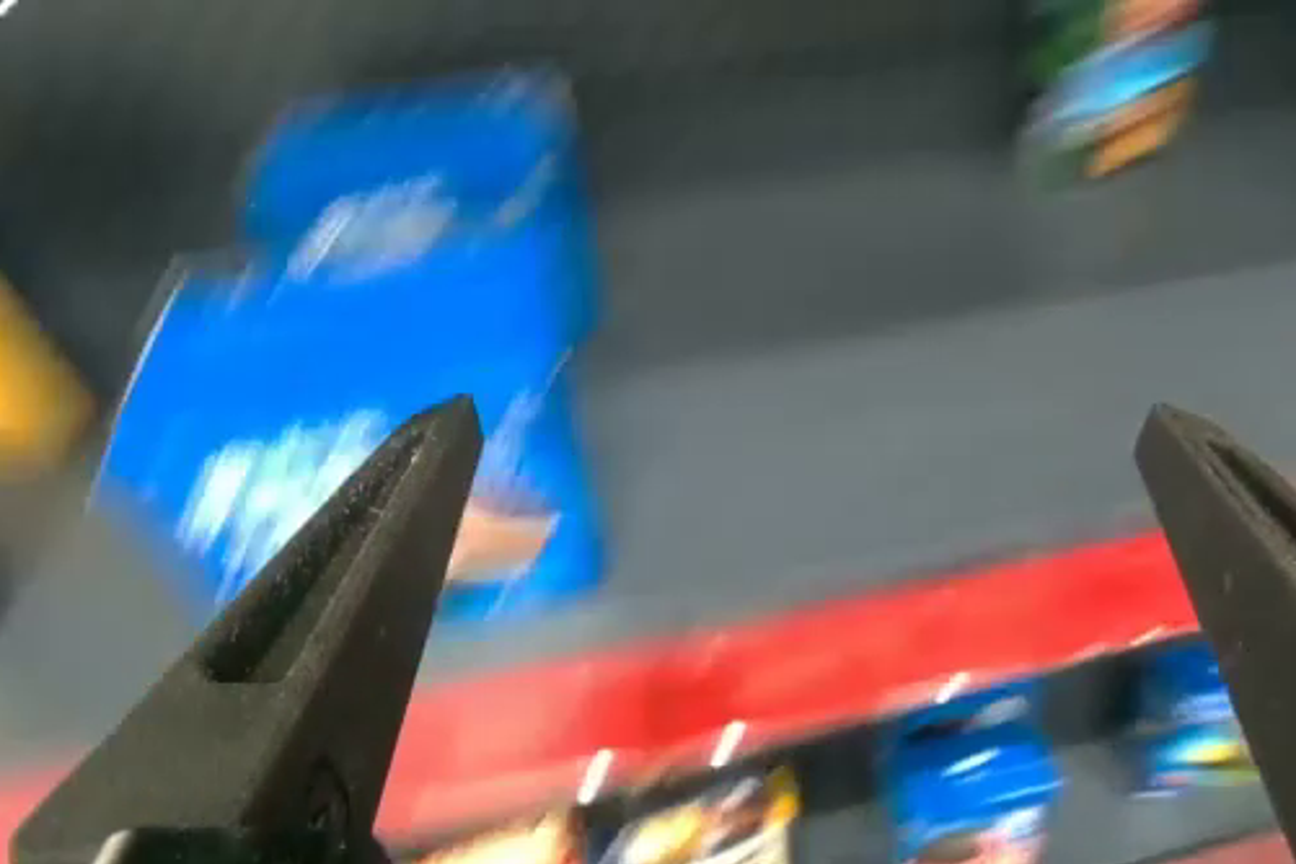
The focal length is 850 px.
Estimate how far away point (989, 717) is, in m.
0.506
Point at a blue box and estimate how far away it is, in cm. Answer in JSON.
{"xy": [976, 779], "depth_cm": 47.6}
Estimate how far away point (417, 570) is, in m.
0.100
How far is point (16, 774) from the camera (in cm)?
22.8
